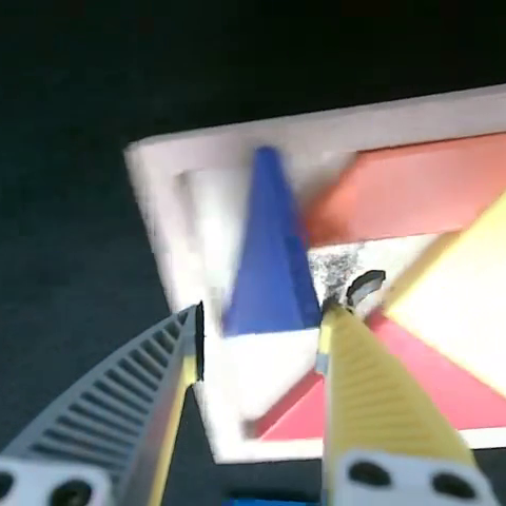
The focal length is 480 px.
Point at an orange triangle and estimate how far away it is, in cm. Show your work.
Location: (417, 190)
Edge pixels: (428, 143), (440, 233)
Apparent span = sqrt((440 - 428)**2 + (233 - 143)**2) = 91 px
True span ~ 2.6 cm
Depth = focal length * true span / apparent span = 480 * 2.6 / 91 = 13.7 cm
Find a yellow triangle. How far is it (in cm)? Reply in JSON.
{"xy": [491, 286], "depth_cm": 13.9}
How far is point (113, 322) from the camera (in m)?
0.161
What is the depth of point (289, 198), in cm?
12.3
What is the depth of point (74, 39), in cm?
12.1
